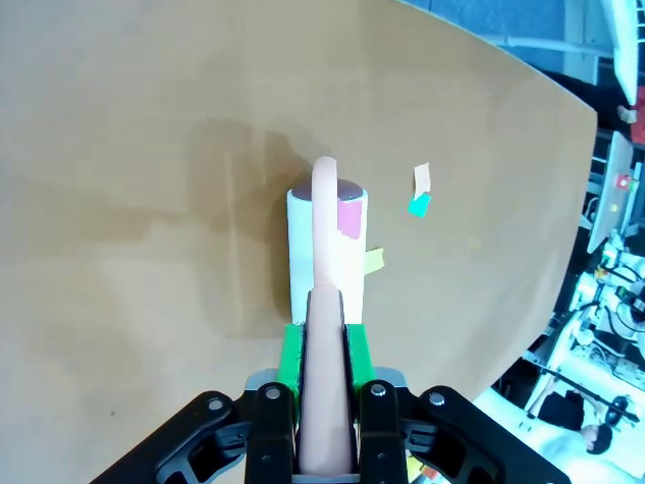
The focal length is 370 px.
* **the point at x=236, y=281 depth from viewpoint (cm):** 21.2
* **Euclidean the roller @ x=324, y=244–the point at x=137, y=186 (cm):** 9.2
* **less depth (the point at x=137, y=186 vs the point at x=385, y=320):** point at x=137, y=186
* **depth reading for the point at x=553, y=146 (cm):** 48.8
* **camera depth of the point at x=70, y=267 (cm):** 14.7
